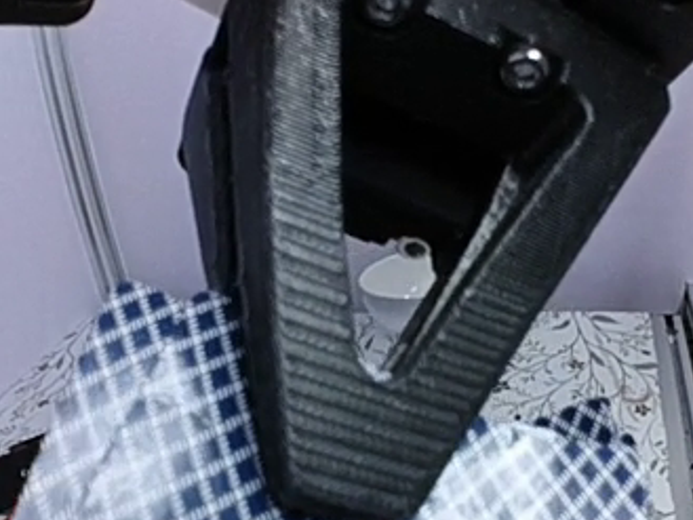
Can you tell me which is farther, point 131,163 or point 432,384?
point 131,163

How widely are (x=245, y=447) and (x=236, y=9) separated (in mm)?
59

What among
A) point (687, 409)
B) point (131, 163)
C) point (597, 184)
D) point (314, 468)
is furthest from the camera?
point (131, 163)

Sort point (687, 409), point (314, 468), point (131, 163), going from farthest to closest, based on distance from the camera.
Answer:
point (131, 163) > point (687, 409) > point (314, 468)

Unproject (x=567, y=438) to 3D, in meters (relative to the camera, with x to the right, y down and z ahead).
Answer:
(0.027, 0.021, 0.082)

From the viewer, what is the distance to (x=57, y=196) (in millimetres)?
884

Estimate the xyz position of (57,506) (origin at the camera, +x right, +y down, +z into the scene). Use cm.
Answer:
(-2.8, 2.3, 6.2)

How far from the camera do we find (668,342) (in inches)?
25.29

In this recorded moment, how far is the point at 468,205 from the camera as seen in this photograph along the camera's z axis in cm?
11.8

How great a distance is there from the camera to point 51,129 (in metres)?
0.87

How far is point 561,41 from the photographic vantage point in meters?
0.10

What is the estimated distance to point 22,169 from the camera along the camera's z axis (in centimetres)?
82.0

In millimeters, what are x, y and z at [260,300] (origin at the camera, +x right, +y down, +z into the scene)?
(-9, 4, 77)

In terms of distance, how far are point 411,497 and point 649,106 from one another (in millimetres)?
68

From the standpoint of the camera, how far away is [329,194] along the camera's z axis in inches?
3.19

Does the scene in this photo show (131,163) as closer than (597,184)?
No

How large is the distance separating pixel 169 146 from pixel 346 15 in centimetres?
81.7

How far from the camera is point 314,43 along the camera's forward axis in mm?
85

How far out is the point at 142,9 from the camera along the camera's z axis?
31.77 inches

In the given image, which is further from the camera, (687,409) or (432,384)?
(687,409)

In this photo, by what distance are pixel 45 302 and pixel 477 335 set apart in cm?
87.2

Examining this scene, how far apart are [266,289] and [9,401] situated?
78.5cm

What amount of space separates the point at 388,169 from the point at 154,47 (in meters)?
0.78
